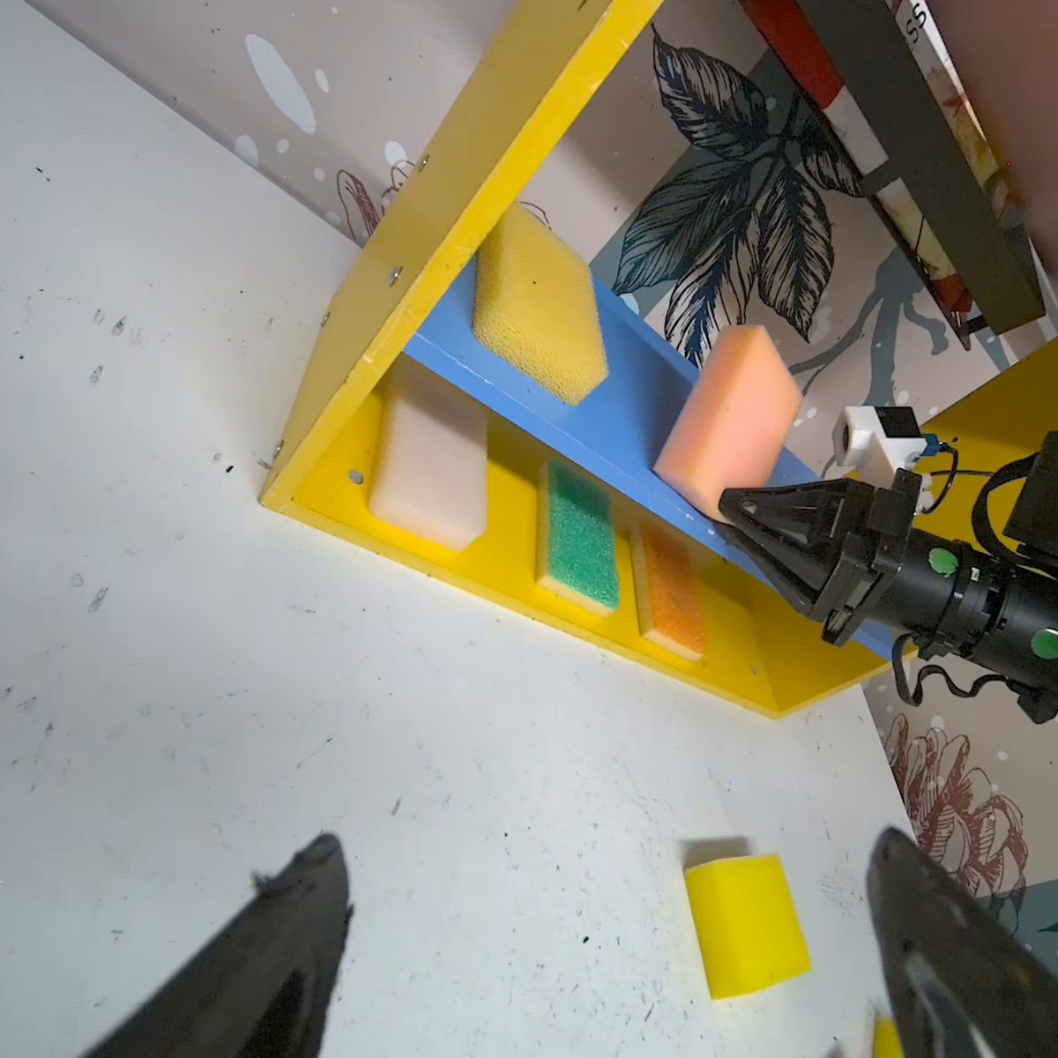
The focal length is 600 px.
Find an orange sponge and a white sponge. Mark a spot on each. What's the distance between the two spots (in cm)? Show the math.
Orange sponge: pixel (723, 446), depth ≈ 35.8 cm
White sponge: pixel (428, 497), depth ≈ 36.9 cm
Offset across the image ≈ 18.3 cm
Depth offset = 36.9 - 35.8 = 1.1 cm
Total distance = √(offset across the image² + depth offset²) = √(18.3² + 1.1²) = 18.3 cm
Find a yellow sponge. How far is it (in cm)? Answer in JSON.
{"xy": [752, 942], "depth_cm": 39.1}
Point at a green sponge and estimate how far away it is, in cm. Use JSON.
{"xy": [576, 526], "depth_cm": 47.7}
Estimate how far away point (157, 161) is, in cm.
40.0
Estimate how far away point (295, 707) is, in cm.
28.9
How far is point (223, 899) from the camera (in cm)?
23.5
